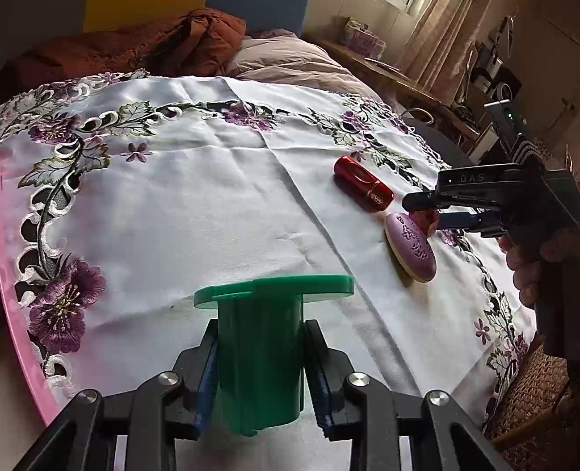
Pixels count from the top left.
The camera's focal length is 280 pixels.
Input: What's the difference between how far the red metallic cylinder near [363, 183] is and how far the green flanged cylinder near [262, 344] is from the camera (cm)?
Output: Estimated 18.7 cm.
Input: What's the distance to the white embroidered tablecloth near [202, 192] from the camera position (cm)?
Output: About 20.4 cm.
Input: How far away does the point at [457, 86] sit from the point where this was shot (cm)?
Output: The camera is 131.8 cm from the point at [457, 86].
